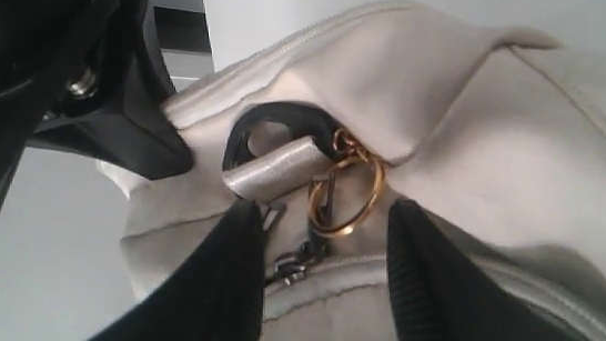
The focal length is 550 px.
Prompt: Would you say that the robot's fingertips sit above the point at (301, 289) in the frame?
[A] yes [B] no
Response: A

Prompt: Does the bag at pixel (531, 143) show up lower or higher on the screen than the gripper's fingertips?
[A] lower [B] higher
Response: B

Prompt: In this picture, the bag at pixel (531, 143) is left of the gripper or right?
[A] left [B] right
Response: B

